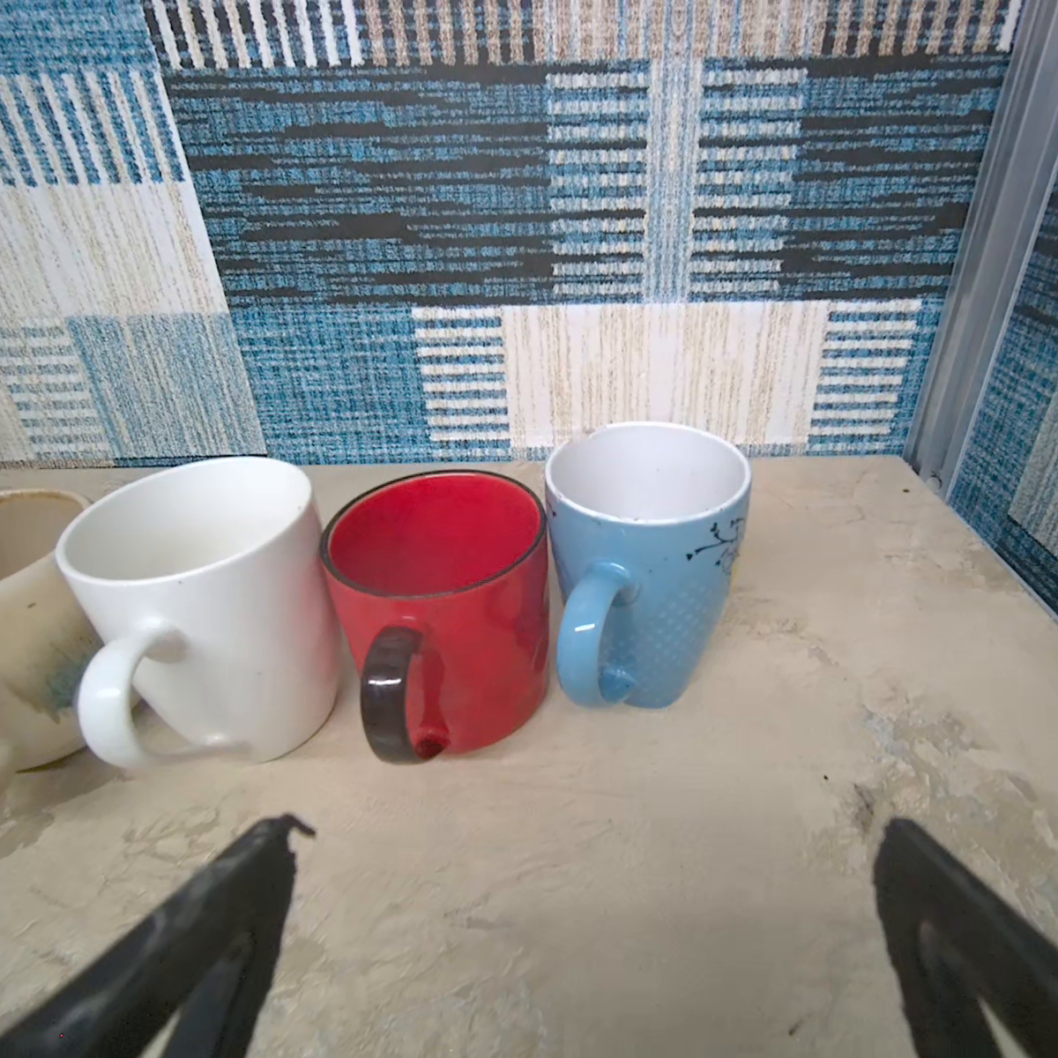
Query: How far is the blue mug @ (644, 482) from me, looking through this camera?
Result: 27.4 centimetres
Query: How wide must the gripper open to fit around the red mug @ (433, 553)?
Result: 7.4 centimetres
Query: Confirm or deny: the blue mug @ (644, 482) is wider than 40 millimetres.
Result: yep
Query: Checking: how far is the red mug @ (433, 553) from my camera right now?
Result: 28.7 centimetres
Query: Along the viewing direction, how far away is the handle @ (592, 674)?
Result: 19.3 centimetres
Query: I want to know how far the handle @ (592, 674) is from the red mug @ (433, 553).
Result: 12.4 centimetres
